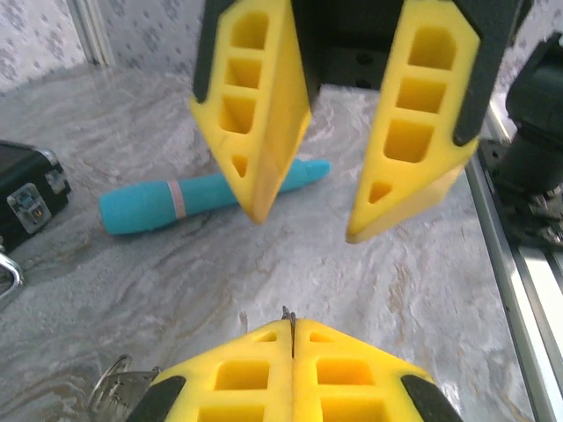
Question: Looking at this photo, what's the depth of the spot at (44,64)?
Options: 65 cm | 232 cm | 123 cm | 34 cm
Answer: 65 cm

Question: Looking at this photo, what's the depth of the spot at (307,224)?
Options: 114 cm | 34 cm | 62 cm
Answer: 34 cm

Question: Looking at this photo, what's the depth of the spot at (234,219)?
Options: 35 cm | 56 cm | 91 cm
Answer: 35 cm

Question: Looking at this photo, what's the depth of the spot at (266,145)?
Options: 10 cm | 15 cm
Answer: 10 cm

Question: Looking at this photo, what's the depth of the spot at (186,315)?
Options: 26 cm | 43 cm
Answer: 26 cm

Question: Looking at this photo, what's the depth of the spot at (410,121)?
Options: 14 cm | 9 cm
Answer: 9 cm

